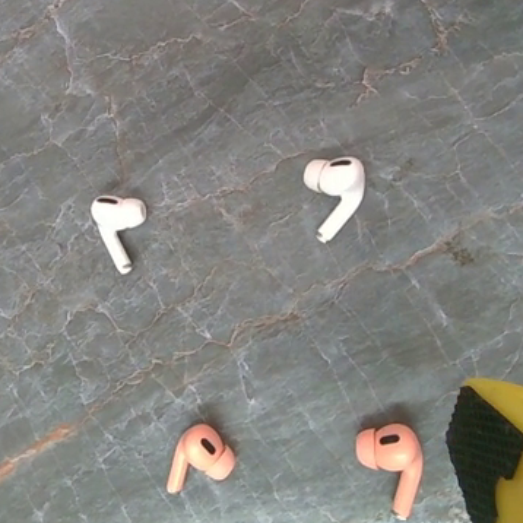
Question: If this photo were rotated a full 360 degrees, would the white earbud located at (117,215) end up to the left or right of the pink earbud located at (389,449)? Return JSON.
Answer: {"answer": "left"}

Question: If something struck the white earbud located at (117,215) on its left as seen in the photo, would the white earbud located at (117,215) move toward the edge or the middle of the frame? Return JSON.
Answer: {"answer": "the middle"}

Question: Which way should the gripper drift, right or left, to steer clear of the pink earbud located at (389,449)? Return JSON.
Answer: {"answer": "left"}

